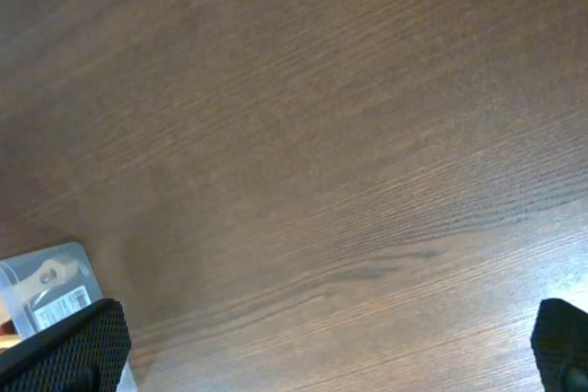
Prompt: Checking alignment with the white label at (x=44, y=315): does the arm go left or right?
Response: My answer: left.

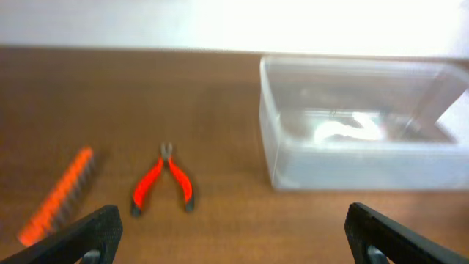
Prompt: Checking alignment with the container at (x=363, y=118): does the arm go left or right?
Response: My answer: right.

